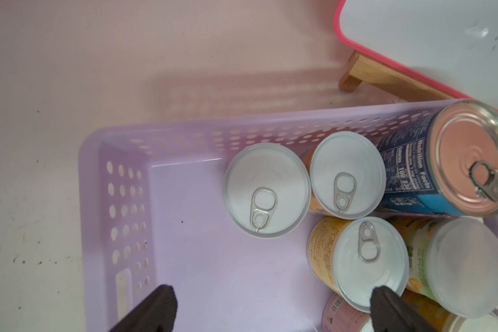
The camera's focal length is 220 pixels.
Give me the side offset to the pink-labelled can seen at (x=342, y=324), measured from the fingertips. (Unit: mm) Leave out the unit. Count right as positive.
66
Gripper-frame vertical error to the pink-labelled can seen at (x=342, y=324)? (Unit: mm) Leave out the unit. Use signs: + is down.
125
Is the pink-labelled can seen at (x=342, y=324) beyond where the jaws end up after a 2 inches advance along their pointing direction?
yes
